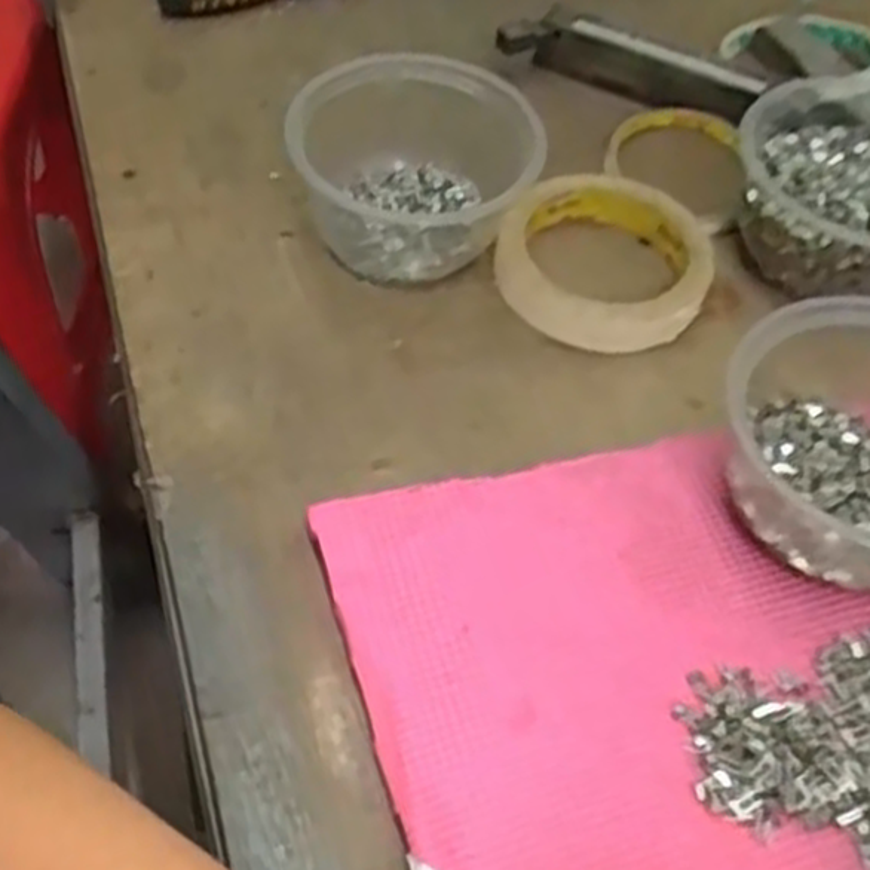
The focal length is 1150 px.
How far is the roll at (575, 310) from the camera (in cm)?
54.3
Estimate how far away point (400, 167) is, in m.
0.51
